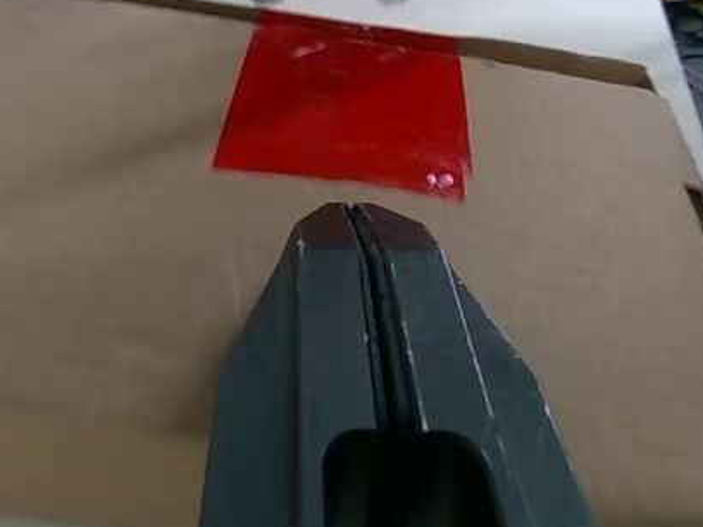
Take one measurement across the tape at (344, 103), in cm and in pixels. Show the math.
Actual span ≈ 4.4 cm
Edges: (234, 89), (465, 120)
Apparent span = √((465 - 234)² + (120 - 89)²) = 233 px
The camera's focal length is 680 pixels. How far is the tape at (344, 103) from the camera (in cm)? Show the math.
Depth = focal length · actual span / apparent span = 680 · 4.4 / 233 = 12.8 cm
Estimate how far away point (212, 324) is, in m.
0.09
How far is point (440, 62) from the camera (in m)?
0.14
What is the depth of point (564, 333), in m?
0.10
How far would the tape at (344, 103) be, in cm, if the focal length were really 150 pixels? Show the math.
Depth = focal length · actual span / apparent span = 150 · 4.4 / 233 = 2.8 cm
